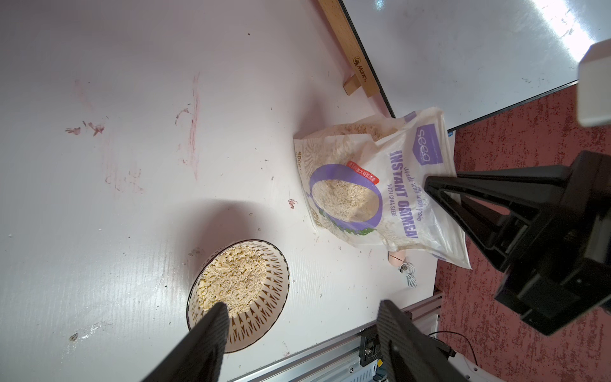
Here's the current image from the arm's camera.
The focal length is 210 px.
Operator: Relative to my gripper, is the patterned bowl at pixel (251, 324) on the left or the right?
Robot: Left
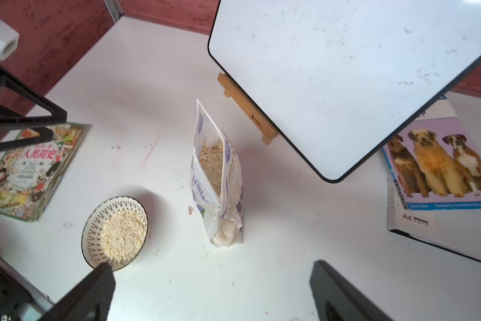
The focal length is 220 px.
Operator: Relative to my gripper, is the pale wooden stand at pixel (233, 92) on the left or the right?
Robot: Right
